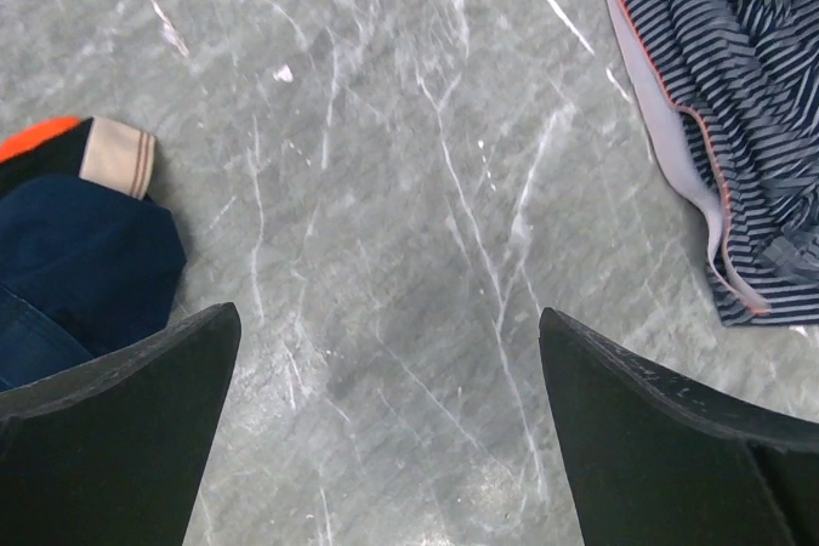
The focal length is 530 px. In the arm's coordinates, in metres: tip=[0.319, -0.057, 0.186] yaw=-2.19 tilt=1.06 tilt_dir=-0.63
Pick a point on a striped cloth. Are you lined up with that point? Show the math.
Striped cloth: at (762, 102)
Going straight down, the gripper lands at: (394, 334)
Gap right in the picture ≈ 0.230 m
Gap up in the picture ≈ 0.147 m
Picture right, in the arm's axes = (cos(yaw), sin(yaw)) = (cos(-2.19), sin(-2.19)) = (-0.580, -0.814)
Picture up, in the arm's axes = (-sin(yaw), cos(yaw)) = (0.814, -0.580)
Move = gap right · picture right + gap up · picture up = 0.230 · (-0.580, -0.814) + 0.147 · (0.814, -0.580) = (-0.014, -0.272) m
New position = tip + move = (0.319, -0.057) + (-0.014, -0.272) = (0.305, -0.329) m
Distance to move = √((-0.014)² + (-0.272)²) = 0.272 m
Lined up (within 0.02 m)? 0.272 ≥ 0.02, so no
